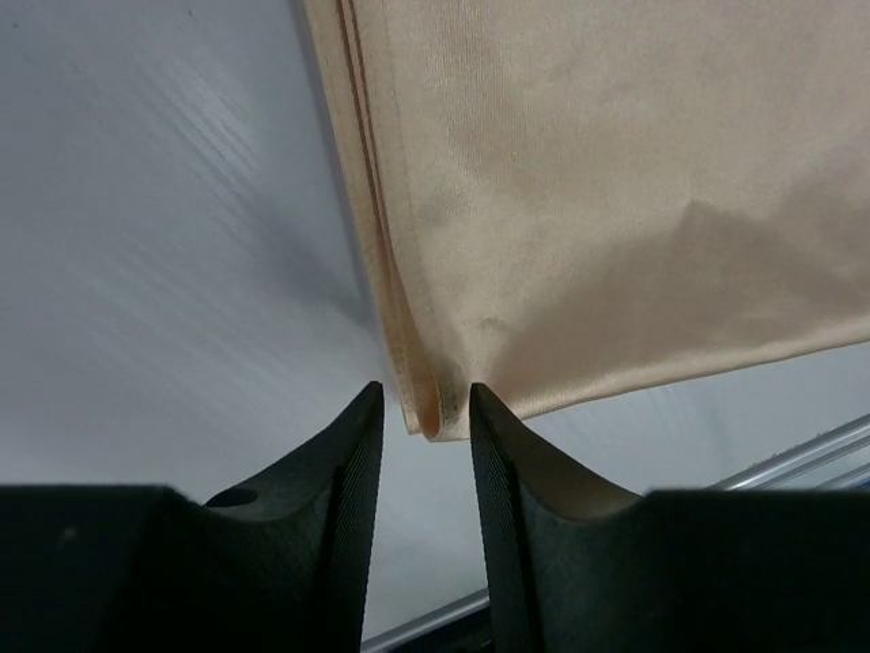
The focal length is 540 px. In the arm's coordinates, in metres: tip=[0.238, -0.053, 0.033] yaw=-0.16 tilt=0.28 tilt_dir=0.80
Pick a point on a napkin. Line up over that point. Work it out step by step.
Napkin: at (612, 176)
Where the gripper would land: (415, 354)
Gap right in the image ≈ 0.056 m
Gap up in the image ≈ 0.052 m
Image right, in the arm's axes = (cos(yaw), sin(yaw)) = (cos(-0.16), sin(-0.16)) = (0.987, -0.159)
Image up, in the arm's axes = (-sin(yaw), cos(yaw)) = (0.159, 0.987)
Move = gap right * image right + gap up * image up = 0.056 * (0.987, -0.159) + 0.052 * (0.159, 0.987) = (0.064, 0.042) m
New position = tip + move = (0.238, -0.053) + (0.064, 0.042) = (0.302, -0.011) m
Length of the move = sqrt(0.064^2 + 0.042^2) = 0.077 m
Lined up before the move (within 0.02 m)? 0.077 >= 0.02, so no
